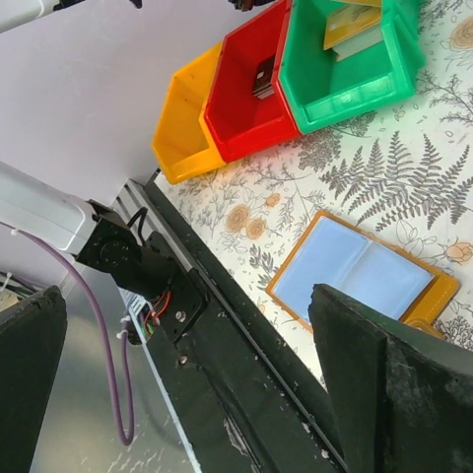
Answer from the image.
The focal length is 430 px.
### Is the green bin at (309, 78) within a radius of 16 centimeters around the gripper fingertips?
Nope

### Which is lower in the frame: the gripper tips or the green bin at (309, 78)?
The gripper tips

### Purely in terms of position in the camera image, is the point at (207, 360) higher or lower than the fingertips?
Lower

